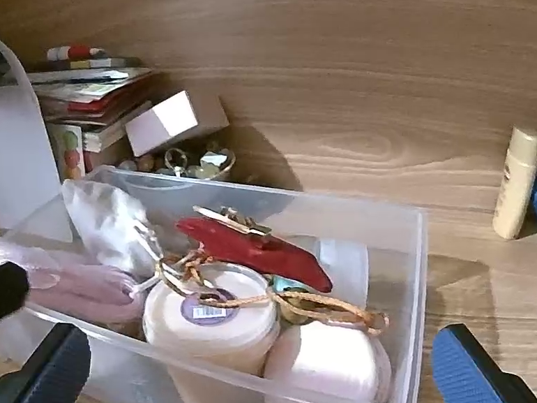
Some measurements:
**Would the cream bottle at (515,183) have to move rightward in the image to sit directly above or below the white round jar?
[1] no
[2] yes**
[1] no

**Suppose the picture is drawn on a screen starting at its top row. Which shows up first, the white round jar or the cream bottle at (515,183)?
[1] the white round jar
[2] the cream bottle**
[2] the cream bottle

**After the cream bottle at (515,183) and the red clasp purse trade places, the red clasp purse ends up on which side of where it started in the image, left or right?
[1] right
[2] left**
[1] right

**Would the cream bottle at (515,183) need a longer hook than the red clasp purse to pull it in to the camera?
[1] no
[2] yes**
[2] yes

